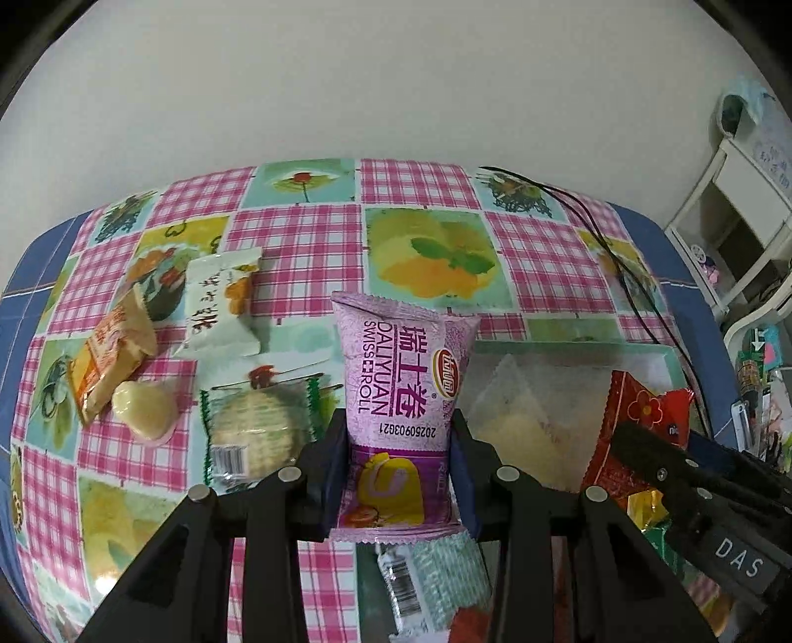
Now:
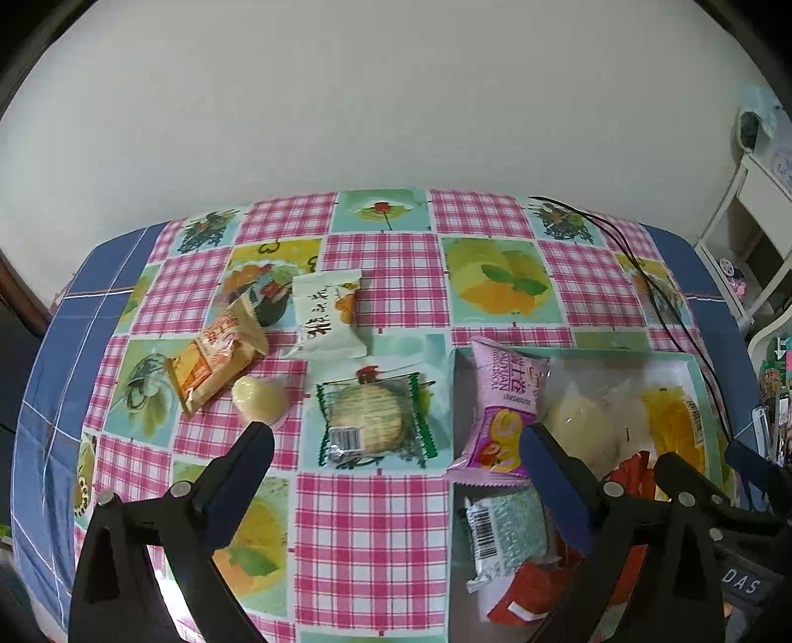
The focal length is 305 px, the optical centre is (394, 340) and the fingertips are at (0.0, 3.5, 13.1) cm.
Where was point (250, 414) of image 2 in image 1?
[131, 426]
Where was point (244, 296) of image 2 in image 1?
[141, 286]
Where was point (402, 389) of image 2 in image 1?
[299, 395]
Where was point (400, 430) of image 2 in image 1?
[290, 451]
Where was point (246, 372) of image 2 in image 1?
[137, 375]
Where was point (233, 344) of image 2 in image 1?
[118, 344]
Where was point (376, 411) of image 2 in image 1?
[262, 425]
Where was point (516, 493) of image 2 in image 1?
[440, 538]
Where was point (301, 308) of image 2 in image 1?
[191, 298]
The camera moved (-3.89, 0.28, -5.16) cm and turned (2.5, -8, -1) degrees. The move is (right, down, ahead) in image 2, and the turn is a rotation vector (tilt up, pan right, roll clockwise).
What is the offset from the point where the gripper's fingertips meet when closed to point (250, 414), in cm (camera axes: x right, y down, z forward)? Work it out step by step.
Match in image 1: (131, 426)
Lens distortion: too large to triangulate
Estimated depth ≈ 20.1 cm
Right of the camera ≈ -10.6 cm
Down from the camera ≈ 5.4 cm
Offset = (right, down, depth) - fingertips = (-10.6, 5.4, 20.1) - (0.0, 3.5, 13.1) = (-10.6, 1.9, 7.0) cm
Is that point where the fingertips would close? no
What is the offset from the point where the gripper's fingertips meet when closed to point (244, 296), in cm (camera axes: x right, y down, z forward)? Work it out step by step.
Match in image 1: (141, 286)
Lens distortion: too large to triangulate
Estimated depth ≈ 25.5 cm
Right of the camera ≈ -13.8 cm
Down from the camera ≈ -4.1 cm
Offset = (right, down, depth) - fingertips = (-13.8, -4.1, 25.5) - (0.0, 3.5, 13.1) = (-13.8, -7.6, 12.4) cm
Is that point where the fingertips would close? no
